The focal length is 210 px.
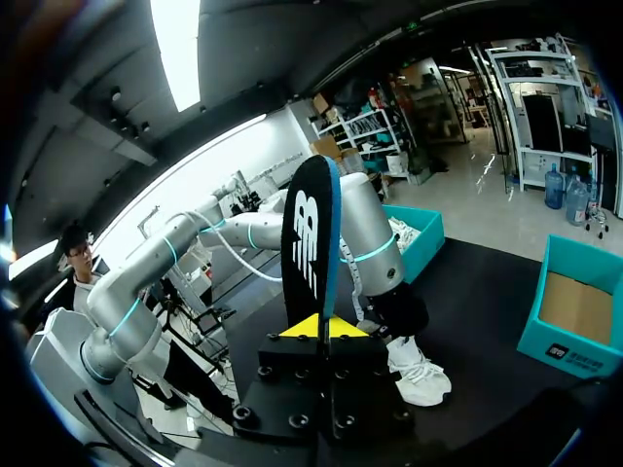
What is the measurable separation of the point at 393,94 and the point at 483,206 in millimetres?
2119

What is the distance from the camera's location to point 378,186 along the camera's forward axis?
178.4 cm

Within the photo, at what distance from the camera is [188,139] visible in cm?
342.8

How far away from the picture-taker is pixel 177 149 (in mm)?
3364

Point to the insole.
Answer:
(311, 242)

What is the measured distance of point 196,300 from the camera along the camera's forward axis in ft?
5.920

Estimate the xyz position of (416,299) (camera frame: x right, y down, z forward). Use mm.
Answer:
(167, 109, 338)

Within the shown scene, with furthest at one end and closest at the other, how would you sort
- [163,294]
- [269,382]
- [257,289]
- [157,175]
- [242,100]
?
1. [242,100]
2. [157,175]
3. [163,294]
4. [257,289]
5. [269,382]

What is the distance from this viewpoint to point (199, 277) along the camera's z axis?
2.297m

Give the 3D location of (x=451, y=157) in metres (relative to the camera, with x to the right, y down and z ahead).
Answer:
(2.646, -1.734, 3.454)

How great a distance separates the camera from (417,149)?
2880 millimetres

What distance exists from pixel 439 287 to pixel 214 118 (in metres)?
5.094

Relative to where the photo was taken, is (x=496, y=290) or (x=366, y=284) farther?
(x=496, y=290)

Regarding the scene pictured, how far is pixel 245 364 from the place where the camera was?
0.640 m

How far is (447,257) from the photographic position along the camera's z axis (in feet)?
2.127

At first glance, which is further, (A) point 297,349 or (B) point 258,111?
(B) point 258,111

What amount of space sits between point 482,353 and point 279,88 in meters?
5.700

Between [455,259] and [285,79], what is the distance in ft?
17.853
